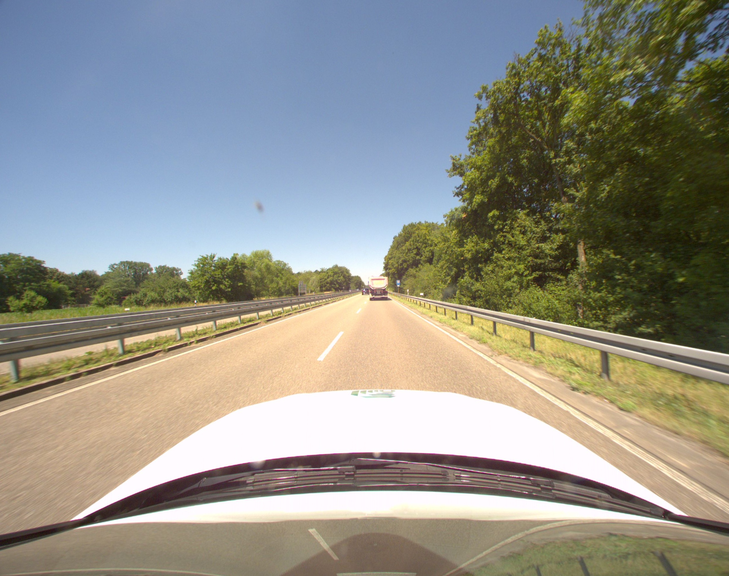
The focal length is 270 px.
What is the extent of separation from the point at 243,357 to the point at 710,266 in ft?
32.3

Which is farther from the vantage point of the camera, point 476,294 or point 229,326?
point 476,294

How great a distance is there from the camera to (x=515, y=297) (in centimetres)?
1265

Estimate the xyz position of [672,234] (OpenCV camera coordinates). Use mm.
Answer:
(7162, -1202, 6441)

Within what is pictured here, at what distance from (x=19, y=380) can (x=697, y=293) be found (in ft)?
40.6

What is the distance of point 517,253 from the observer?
14347 millimetres

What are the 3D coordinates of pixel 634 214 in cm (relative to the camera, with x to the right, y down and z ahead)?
(721, -194, 742)

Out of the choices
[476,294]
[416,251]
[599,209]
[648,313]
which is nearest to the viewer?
[648,313]

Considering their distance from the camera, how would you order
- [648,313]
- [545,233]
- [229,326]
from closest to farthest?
[648,313], [229,326], [545,233]

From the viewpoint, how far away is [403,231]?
5621 cm

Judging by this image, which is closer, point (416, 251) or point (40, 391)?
point (40, 391)

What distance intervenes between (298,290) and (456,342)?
71822mm

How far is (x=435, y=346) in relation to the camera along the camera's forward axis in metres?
7.02

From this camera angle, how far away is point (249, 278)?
165 feet

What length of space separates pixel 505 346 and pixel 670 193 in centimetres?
449

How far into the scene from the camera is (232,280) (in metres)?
43.5

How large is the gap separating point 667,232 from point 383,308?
16.0 metres

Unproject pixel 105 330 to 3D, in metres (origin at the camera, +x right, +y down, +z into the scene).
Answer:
(-6.02, 1.00, 6.22)

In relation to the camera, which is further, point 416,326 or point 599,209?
point 416,326

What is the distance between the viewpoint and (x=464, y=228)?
1858 centimetres

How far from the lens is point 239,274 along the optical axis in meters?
45.2

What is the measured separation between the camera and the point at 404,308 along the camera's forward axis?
2050 cm

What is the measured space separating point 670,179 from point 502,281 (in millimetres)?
7906
